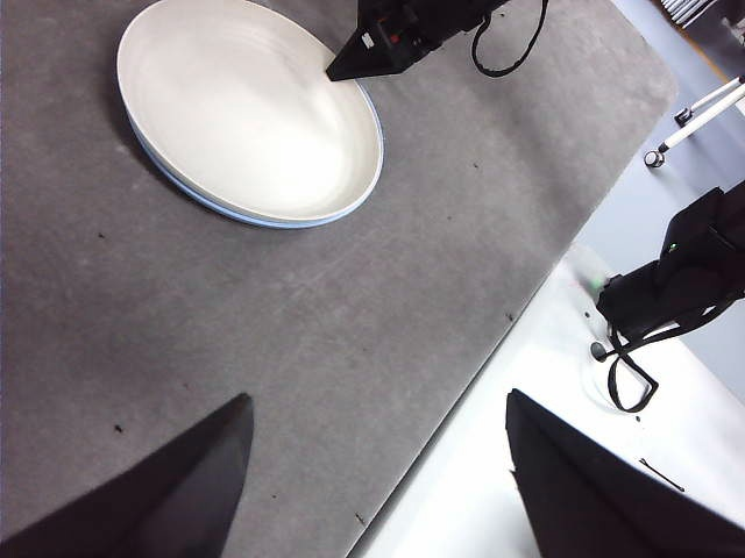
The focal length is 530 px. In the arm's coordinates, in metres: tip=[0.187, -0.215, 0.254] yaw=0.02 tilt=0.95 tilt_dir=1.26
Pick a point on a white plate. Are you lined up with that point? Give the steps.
White plate: pixel (236, 111)
Going straight down, the gripper lands at: (221, 513)
Error right in the picture ≈ -0.033 m, after correcting for the viewing angle (in raw pixels, the point is right of the landing spot)
Error up in the picture ≈ 0.288 m
Picture right, in the arm's axes = (cos(yaw), sin(yaw)) = (cos(0.02), sin(0.02)) = (1.000, 0.020)
Picture up, in the arm's axes = (-sin(yaw), cos(yaw)) = (-0.020, 1.000)
Move = error right × picture right + error up × picture up = -0.033 × (1.000, 0.020) + 0.288 × (-0.020, 1.000) = (-0.039, 0.287) m
Target = tip + move = (0.187, -0.215) + (-0.039, 0.287) = (0.148, 0.072) m
Length of the move = √((-0.039)² + 0.287²) = 0.290 m
Lined up (within 0.02 m)? 0.290 ≥ 0.02, so no
